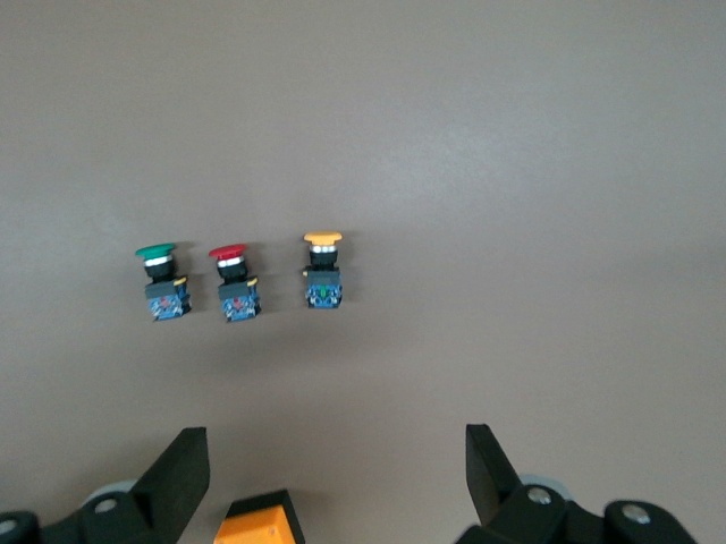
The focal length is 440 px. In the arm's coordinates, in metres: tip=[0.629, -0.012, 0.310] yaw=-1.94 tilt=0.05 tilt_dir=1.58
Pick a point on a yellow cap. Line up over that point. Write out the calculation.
Yellow cap: pixel (321, 237)
Where the gripper would land: (365, 289)
Offset right in the image ≈ -0.043 m
Offset up in the image ≈ 0.058 m
Image right, in the arm's axes = (cos(yaw), sin(yaw)) = (cos(-1.94), sin(-1.94)) = (-0.361, -0.933)
Image up, in the arm's axes = (-sin(yaw), cos(yaw)) = (0.933, -0.361)
Move = offset right · image right + offset up · image up = -0.043 · (-0.361, -0.933) + 0.058 · (0.933, -0.361) = (0.070, 0.019) m
Target = tip + move = (0.629, -0.012) + (0.070, 0.019) = (0.699, 0.007) m
Length of the move = √(0.070² + 0.019²) = 0.073 m
Lined up to begin with (within 0.02 m)? 0.073 ≥ 0.02, so no
